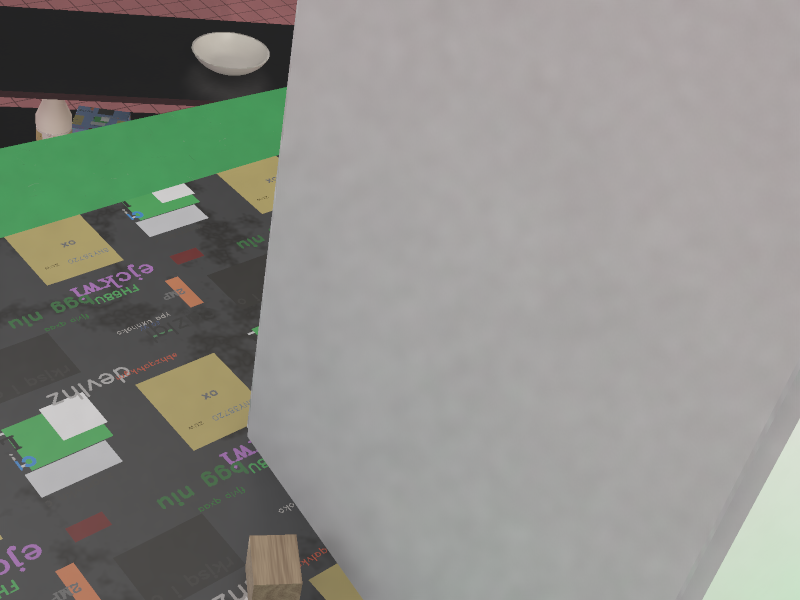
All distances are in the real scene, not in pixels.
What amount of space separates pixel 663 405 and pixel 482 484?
0.409ft

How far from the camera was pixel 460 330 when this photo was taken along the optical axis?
0.475 m

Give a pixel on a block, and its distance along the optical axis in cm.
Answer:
(273, 568), 58.8 cm

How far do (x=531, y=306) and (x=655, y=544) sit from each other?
9.7cm

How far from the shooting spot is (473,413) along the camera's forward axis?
48.2 centimetres

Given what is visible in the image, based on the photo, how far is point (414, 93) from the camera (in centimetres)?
46.1

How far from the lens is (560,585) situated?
461 millimetres

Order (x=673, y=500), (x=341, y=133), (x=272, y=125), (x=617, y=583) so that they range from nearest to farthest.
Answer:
(x=673, y=500)
(x=617, y=583)
(x=341, y=133)
(x=272, y=125)

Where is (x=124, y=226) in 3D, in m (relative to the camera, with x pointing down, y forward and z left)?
(-0.053, 0.831, 0.198)

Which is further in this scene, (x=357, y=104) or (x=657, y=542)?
(x=357, y=104)

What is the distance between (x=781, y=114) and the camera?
1.045 ft

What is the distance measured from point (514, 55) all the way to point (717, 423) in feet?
0.474

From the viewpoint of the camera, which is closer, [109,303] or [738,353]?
[738,353]

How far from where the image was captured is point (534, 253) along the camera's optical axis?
1.388 ft

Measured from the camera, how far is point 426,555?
0.545 metres

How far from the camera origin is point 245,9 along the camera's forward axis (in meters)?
2.831

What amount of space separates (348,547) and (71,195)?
382 millimetres

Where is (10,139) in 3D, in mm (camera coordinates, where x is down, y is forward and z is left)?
(-263, 1887, 637)
